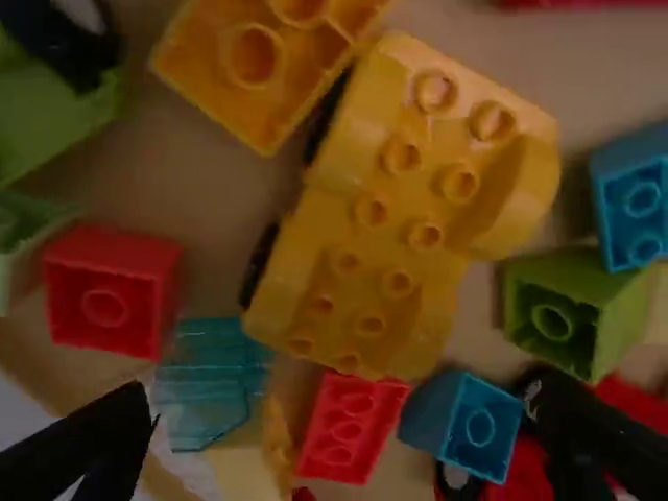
the yellow car seen at (385, 230) sideways distance from gripper - 0.011 m to the right.
the yellow car seen at (385, 230) vertical offset from gripper line, tool frame - 0.031 m up.
